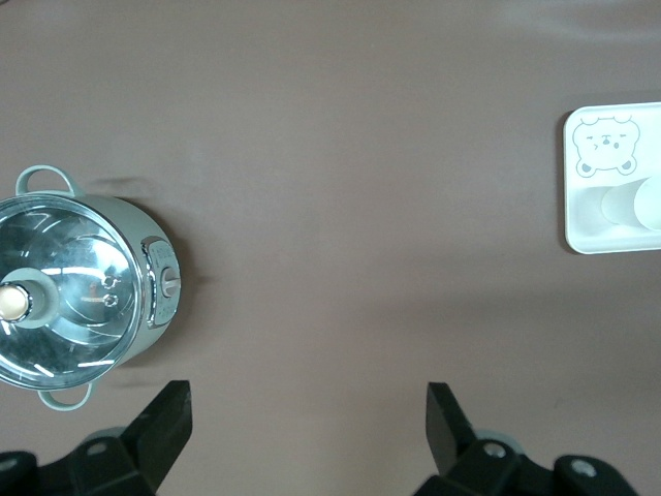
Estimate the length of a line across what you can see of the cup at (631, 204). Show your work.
Physical span ≈ 6.2 cm
Edge pixels: (631, 182), (631, 225)
Span in pixels = 225 - 182 = 43 px
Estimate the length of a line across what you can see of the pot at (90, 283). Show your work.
Physical span ≈ 25.9 cm
Edge pixels: (90, 195), (90, 396)
Span in pixels = 396 - 195 = 201 px
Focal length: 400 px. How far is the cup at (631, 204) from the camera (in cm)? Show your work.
Distance from the camera = focal length · physical span / span in pixels = 400 · 6.2 / 43 = 57.7 cm
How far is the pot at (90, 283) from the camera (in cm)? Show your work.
Distance from the camera = focal length · physical span / span in pixels = 400 · 25.9 / 201 = 51.5 cm
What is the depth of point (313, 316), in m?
0.627
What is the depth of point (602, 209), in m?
0.613
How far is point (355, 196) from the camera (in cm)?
61.3
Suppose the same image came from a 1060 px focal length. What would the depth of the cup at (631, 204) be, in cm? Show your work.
Distance from the camera = focal length · physical span / span in pixels = 1060 · 6.2 / 43 = 152.8 cm
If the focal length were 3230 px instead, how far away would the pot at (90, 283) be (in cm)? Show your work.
Distance from the camera = focal length · physical span / span in pixels = 3230 · 25.9 / 201 = 416.2 cm
